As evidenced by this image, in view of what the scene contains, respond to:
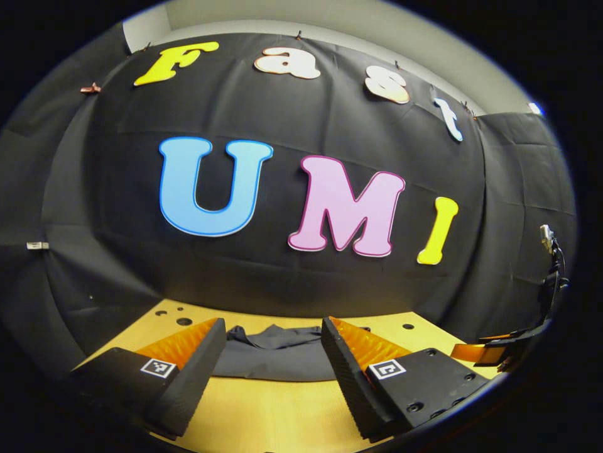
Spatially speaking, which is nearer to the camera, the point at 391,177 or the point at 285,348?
the point at 285,348

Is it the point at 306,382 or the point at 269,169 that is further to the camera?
the point at 269,169

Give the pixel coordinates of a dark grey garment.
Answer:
(276,356)

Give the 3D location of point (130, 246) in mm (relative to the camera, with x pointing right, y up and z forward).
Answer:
(-578, -73, 503)

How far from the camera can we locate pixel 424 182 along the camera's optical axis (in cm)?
63.1

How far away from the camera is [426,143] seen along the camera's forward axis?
61.7 centimetres

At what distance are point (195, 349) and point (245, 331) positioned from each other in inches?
22.10

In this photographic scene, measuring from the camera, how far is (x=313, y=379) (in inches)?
13.71

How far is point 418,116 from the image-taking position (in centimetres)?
60.2

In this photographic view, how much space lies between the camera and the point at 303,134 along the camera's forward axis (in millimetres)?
547

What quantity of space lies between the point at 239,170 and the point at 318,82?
1.488ft

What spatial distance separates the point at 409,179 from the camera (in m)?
0.621

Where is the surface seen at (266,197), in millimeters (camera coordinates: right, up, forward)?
(-99, 92, 554)

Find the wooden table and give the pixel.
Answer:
(263,415)

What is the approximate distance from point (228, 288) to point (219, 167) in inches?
17.30

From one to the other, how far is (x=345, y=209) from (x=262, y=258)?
30.1cm

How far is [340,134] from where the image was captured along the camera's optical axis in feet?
1.856

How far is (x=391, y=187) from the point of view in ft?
1.990
